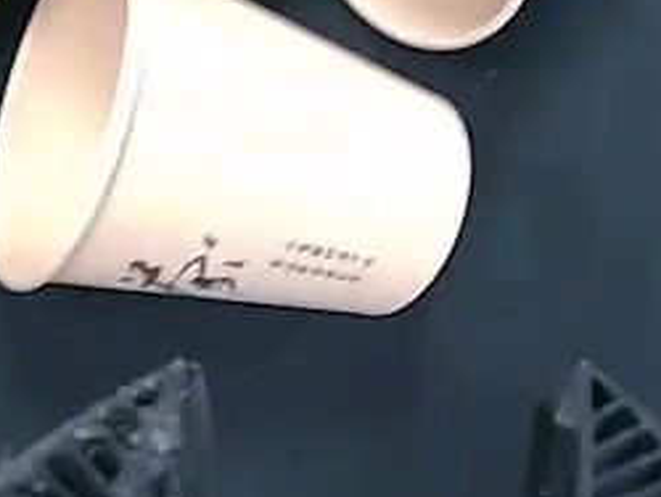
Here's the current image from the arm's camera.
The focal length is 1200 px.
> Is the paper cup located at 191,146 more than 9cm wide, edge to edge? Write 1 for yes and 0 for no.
0
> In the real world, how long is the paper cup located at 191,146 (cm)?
I'd put the paper cup located at 191,146 at 9.8cm.
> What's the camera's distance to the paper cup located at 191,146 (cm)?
Maybe 20.8cm.
